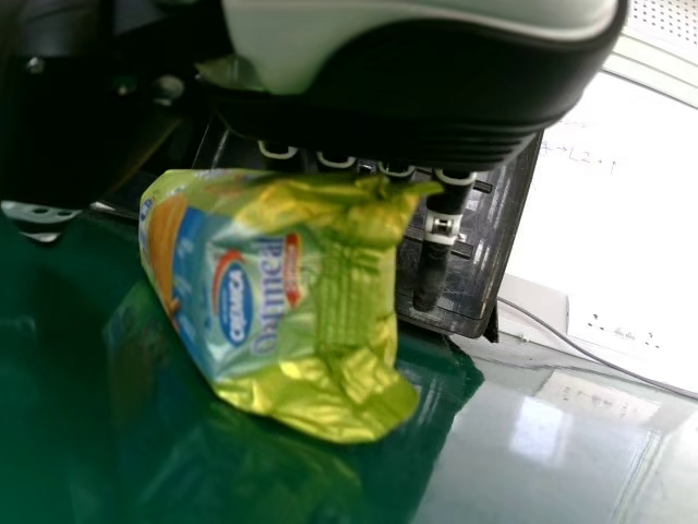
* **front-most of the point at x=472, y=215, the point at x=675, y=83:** The point at x=472, y=215
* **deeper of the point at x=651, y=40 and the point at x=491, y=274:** The point at x=651, y=40
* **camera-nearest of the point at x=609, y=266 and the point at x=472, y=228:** The point at x=472, y=228
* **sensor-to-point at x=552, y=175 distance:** 71.4cm
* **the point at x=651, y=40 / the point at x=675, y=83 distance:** 10.7cm
